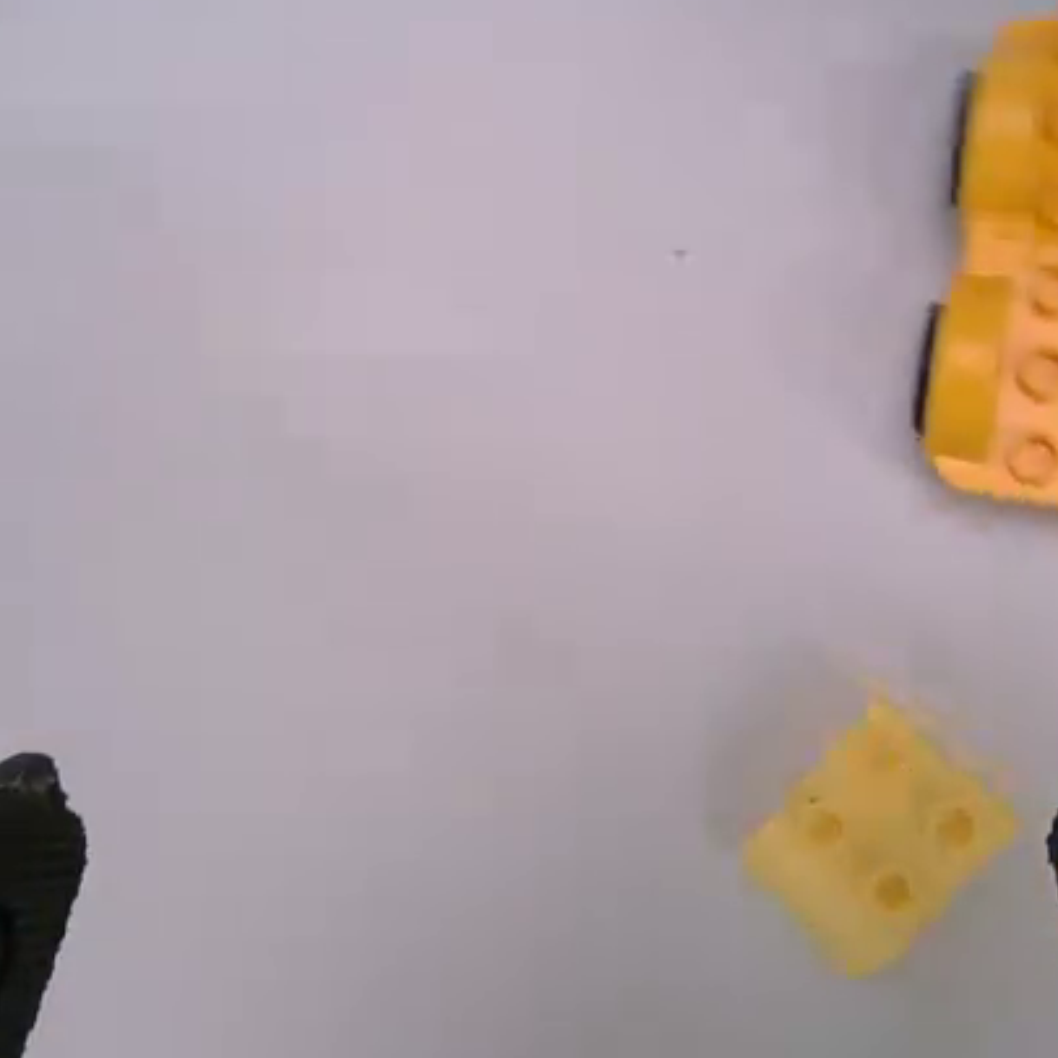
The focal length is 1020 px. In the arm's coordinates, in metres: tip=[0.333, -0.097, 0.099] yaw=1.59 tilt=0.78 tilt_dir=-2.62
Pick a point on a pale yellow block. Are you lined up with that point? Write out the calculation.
Pale yellow block: pixel (882, 835)
Going straight down, the gripper lands at: (836, 730)
Gap right in the image ≈ 0.011 m
Gap up in the image ≈ -0.018 m
Image right, in the arm's axes = (cos(yaw), sin(yaw)) = (cos(1.59), sin(1.59)) = (-0.019, 1.000)
Image up, in the arm's axes = (-sin(yaw), cos(yaw)) = (-1.000, -0.019)
Move = gap right × image right + gap up × image up = 0.011 × (-0.019, 1.000) + (-0.018) × (-1.000, -0.019) = (0.018, 0.011) m
Target = tip + move = (0.333, -0.097) + (0.018, 0.011) = (0.351, -0.086) m
Length of the move = √(0.018² + 0.011²) = 0.021 m
Lined up (within 0.02 m)? 0.021 ≥ 0.02, so no
